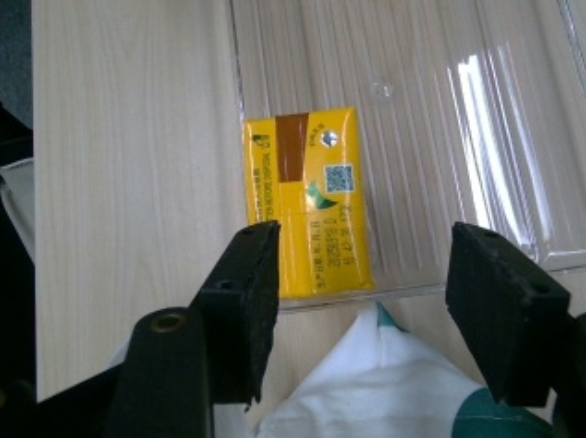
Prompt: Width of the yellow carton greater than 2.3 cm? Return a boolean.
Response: true

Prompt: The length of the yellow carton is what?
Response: It's 6.2 cm long.

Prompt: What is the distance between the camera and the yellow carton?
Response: I'd estimate 13.8 cm.

